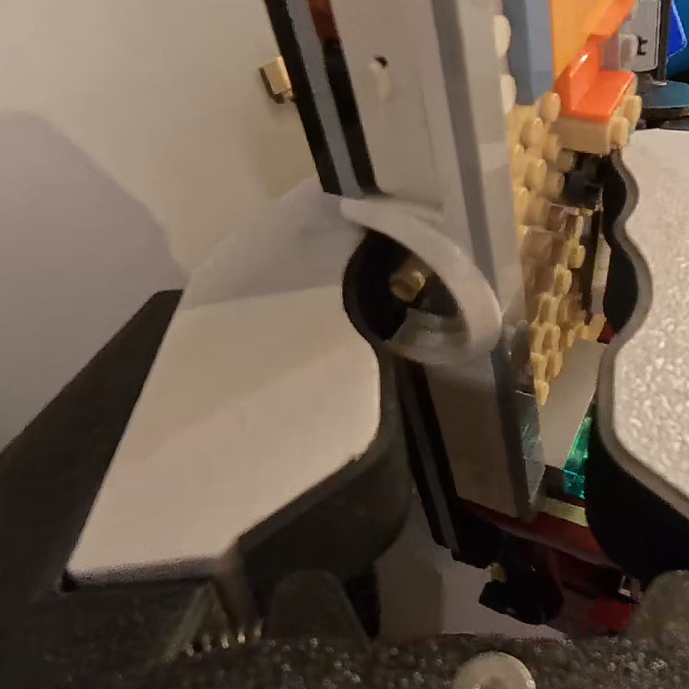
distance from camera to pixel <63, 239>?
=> ~15.2 centimetres
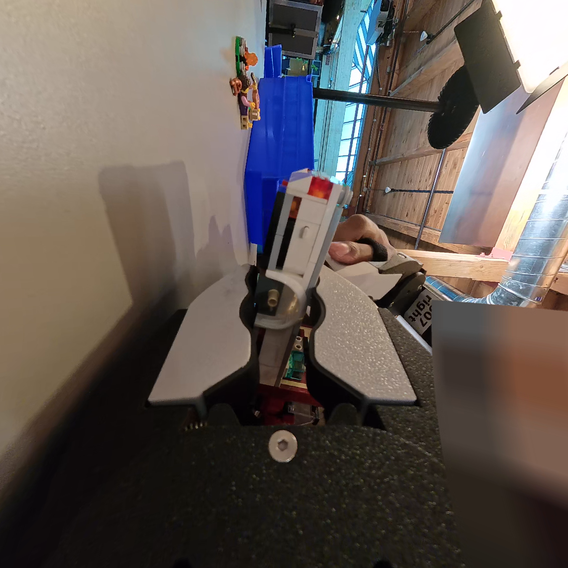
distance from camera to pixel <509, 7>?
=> ~51.0 centimetres
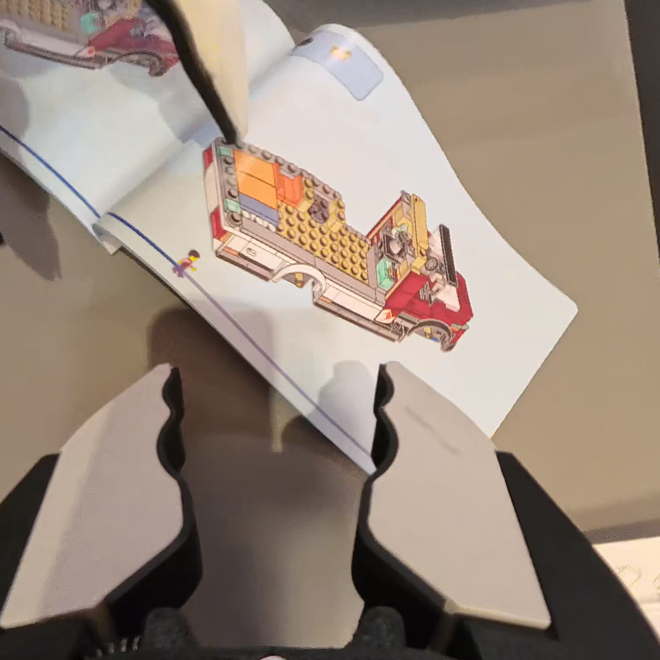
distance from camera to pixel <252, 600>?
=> ~14.1 centimetres
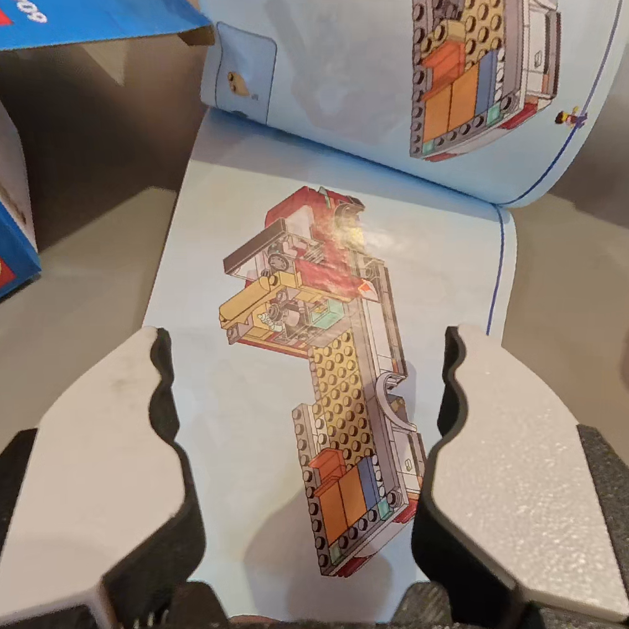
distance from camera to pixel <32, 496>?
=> ~7.0 centimetres
